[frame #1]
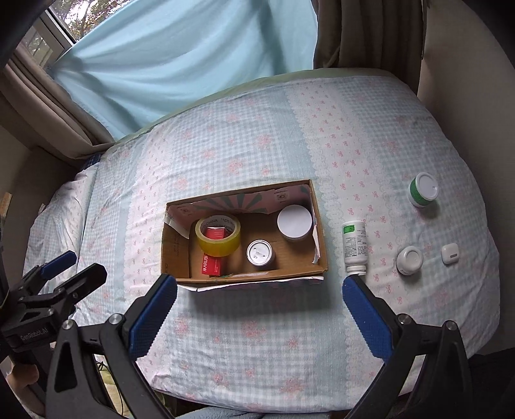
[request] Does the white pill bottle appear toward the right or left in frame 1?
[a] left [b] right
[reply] [b]
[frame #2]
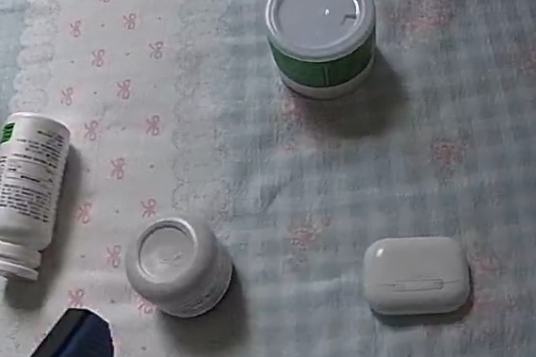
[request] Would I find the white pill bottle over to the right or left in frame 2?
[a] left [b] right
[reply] [a]
